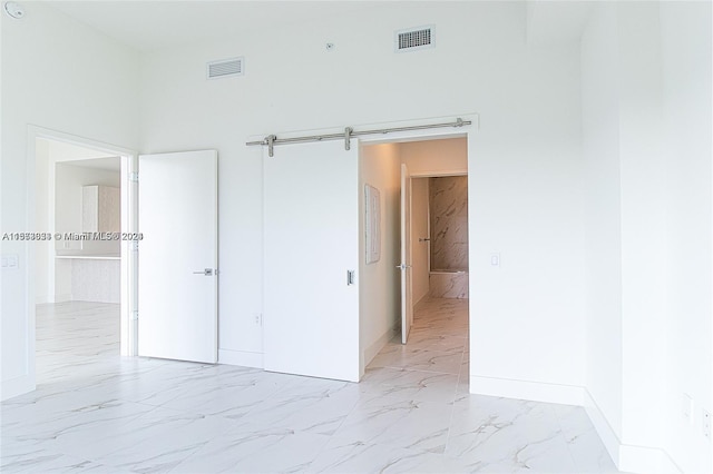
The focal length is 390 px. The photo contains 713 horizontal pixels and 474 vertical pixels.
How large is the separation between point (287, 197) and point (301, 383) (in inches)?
64.8

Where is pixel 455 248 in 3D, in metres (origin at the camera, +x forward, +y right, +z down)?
(8.93, 2.23, 0.26)

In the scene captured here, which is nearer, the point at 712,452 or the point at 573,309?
the point at 712,452

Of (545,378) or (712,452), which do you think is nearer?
(712,452)

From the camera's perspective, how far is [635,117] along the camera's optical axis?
2.08 metres

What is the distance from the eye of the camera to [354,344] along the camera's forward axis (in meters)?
3.40

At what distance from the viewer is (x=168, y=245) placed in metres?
4.06

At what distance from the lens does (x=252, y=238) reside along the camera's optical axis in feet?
12.5

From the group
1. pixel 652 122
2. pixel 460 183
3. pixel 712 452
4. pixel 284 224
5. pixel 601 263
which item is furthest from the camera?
pixel 460 183

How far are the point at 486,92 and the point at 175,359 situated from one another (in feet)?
12.7

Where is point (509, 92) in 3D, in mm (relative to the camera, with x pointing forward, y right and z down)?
(3072, 1193, -1124)

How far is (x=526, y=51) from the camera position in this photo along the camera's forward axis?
3.03 m

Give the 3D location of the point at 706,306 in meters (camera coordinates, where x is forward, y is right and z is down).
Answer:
(1.70, 1.51, 0.30)

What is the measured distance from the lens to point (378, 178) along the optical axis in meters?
4.42

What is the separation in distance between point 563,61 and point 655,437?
8.30 ft

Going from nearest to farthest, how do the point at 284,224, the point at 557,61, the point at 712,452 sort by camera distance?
the point at 712,452 < the point at 557,61 < the point at 284,224

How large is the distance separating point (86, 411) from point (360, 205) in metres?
2.58

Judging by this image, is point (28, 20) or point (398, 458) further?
point (28, 20)

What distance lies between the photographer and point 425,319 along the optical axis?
19.5 ft

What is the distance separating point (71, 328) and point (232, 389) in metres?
3.57

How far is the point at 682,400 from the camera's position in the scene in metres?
1.89

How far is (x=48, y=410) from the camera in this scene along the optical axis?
2.87m

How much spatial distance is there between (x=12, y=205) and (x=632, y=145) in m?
4.34
